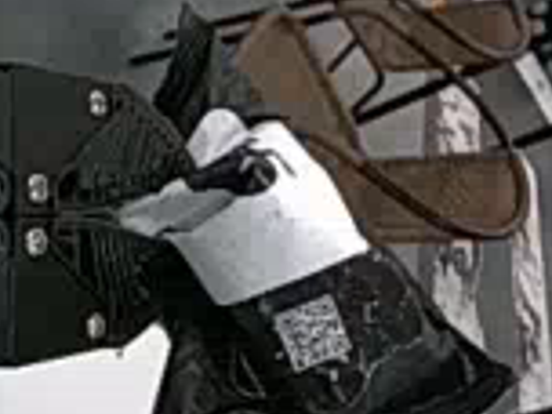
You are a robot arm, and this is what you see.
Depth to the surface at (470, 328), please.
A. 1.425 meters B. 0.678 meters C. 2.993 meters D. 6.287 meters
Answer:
C. 2.993 meters
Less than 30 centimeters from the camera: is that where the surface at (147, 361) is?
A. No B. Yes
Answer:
A. No
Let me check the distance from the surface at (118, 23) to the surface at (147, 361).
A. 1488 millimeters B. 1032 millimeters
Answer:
A. 1488 millimeters
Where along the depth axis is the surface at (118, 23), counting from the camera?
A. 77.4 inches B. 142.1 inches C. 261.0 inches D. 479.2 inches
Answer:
A. 77.4 inches
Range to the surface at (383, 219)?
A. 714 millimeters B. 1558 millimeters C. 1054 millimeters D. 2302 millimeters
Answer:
B. 1558 millimeters
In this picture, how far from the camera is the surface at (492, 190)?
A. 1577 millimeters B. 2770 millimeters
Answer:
A. 1577 millimeters
